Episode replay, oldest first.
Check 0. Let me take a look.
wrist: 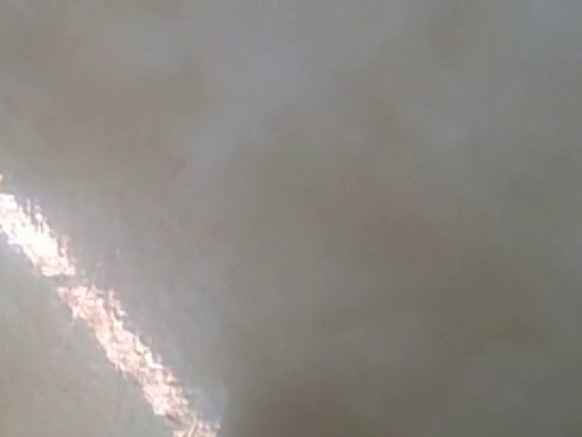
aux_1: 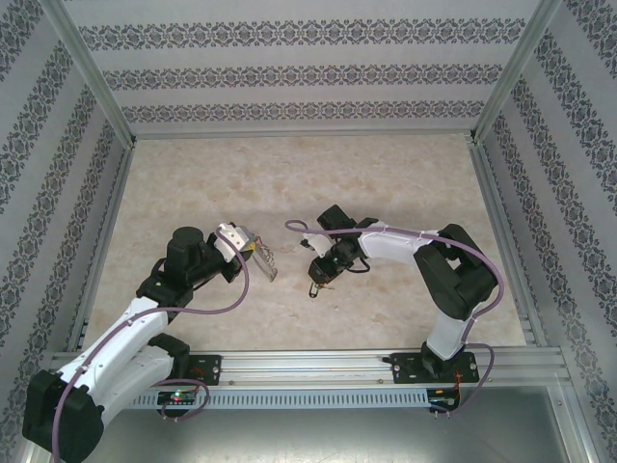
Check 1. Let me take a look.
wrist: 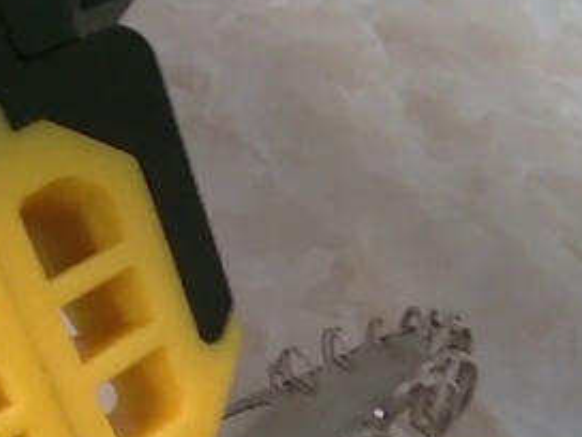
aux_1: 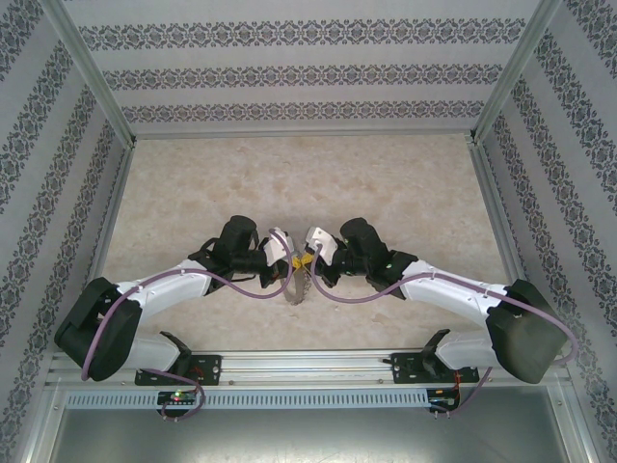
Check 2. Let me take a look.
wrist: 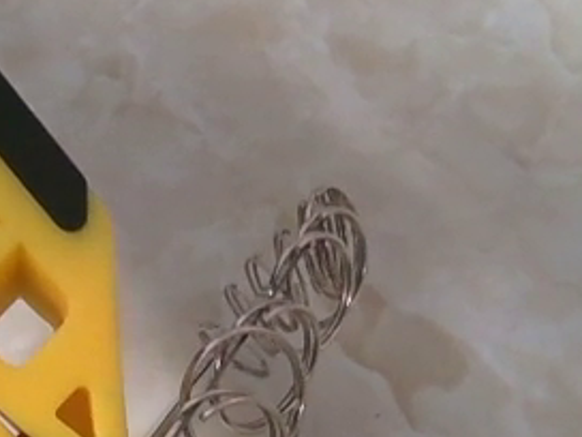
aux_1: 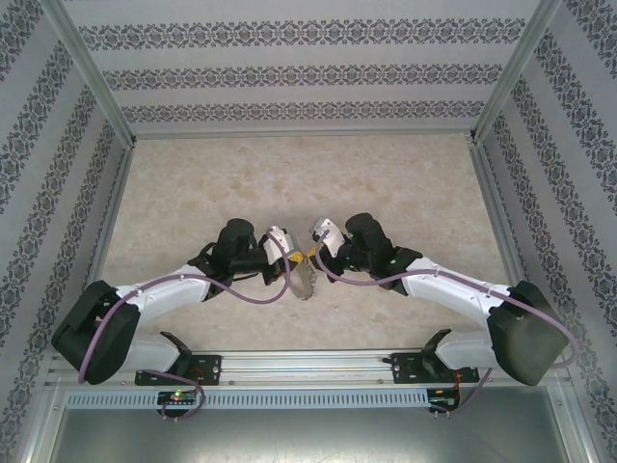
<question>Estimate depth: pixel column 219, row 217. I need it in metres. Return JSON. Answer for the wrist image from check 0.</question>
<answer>{"value_m": 0.098}</answer>
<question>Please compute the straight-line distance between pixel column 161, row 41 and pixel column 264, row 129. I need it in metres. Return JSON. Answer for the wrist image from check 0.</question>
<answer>{"value_m": 0.016}</answer>
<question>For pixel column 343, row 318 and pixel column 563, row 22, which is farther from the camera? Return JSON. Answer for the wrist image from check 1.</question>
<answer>{"value": "pixel column 563, row 22"}</answer>
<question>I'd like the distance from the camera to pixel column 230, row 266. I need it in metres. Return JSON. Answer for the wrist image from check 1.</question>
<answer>{"value_m": 0.266}</answer>
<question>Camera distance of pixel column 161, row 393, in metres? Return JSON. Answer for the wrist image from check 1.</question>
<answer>{"value_m": 0.107}</answer>
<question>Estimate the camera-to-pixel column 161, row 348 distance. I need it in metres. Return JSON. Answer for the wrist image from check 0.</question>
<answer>{"value_m": 0.101}</answer>
